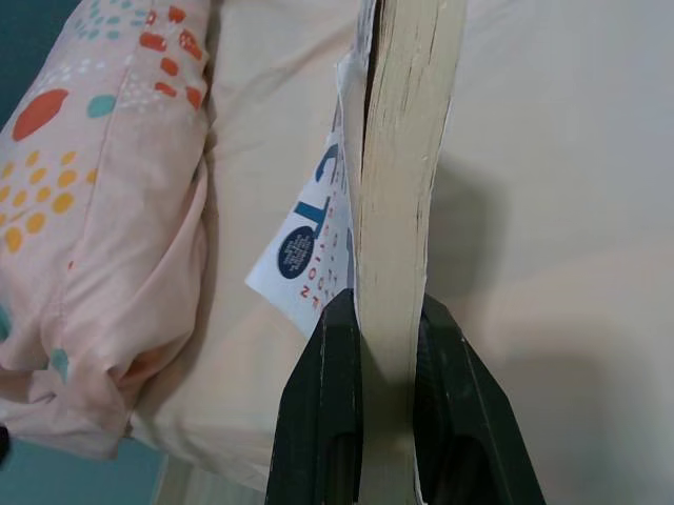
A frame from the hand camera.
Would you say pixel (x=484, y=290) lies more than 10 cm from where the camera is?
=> Yes
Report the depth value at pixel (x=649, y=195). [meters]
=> Approximately 0.180 m
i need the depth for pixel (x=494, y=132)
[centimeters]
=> Approximately 24.1 cm
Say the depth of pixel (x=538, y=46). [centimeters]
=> Approximately 24.4 cm
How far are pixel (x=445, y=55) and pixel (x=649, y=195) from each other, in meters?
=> Approximately 0.149 m
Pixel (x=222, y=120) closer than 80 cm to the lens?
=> Yes
